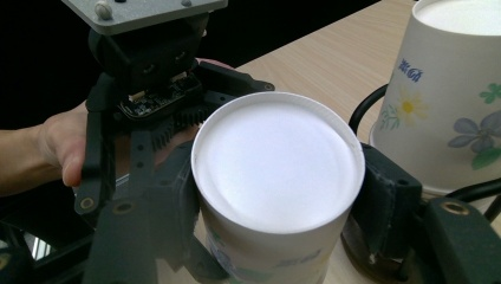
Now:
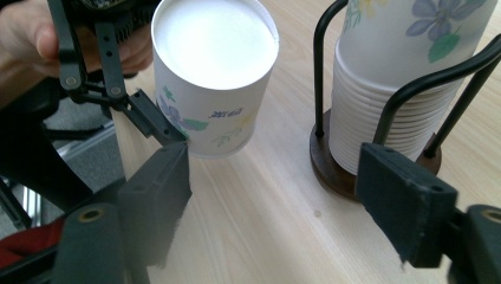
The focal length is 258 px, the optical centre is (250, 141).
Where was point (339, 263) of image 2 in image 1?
out of view
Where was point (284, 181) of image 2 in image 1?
hidden
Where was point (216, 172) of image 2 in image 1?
hidden
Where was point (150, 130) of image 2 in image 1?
moved
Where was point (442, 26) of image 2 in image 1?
[485, 141]
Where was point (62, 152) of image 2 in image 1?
hidden
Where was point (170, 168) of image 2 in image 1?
on the gripper
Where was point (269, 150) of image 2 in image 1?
hidden
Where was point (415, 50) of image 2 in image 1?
[457, 158]
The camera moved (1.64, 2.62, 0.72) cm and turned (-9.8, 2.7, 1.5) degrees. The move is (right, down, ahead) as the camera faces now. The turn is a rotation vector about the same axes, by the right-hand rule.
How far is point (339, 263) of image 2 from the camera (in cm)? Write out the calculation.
Same point in image 1: out of view, so can't triangulate
Depth by eye ≈ 19.2 cm
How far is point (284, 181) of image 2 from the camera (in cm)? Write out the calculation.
Same point in image 1: hidden, so can't triangulate
Depth by eye ≈ 23.9 cm
